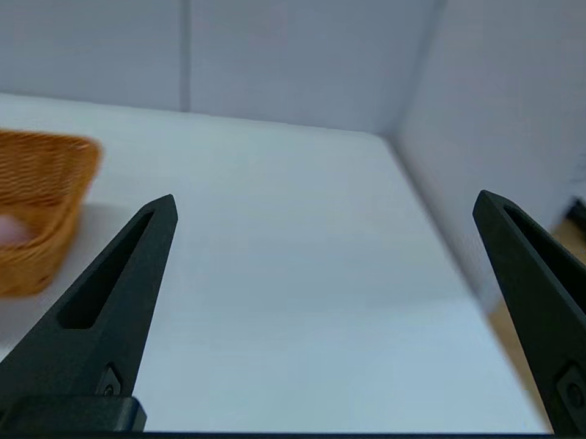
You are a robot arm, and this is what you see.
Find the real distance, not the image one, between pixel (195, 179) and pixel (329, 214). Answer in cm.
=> approx. 19 centimeters
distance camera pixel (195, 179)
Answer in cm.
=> approx. 54 centimeters
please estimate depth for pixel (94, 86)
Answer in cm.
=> approx. 64 centimeters
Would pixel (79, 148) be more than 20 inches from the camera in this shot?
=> no
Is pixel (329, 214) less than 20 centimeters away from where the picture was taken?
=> no
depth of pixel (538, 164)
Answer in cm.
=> approx. 40 centimeters
